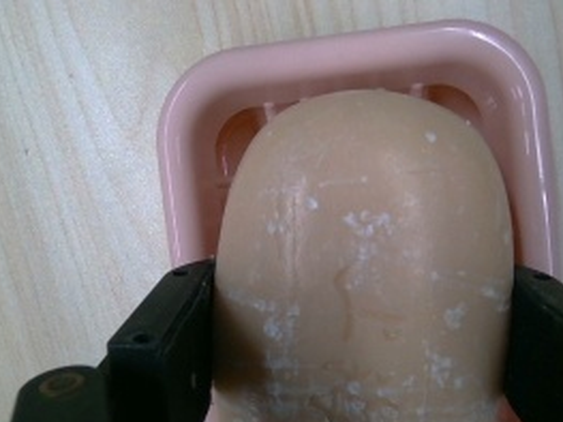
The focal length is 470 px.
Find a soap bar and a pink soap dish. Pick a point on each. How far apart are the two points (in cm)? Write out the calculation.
Soap bar: at (367, 247), depth ≈ 6.9 cm
Pink soap dish: at (454, 63), depth ≈ 9.6 cm
Offset across the image ≈ 4.4 cm
Depth offset = 9.6 - 6.9 = 2.7 cm
Straight-line distance = √(offset across the image² + depth offset²) = √(4.4² + 2.7²) = 5.2 cm
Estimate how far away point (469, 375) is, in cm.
7.6
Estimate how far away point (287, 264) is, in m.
0.072
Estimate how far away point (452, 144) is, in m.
0.074
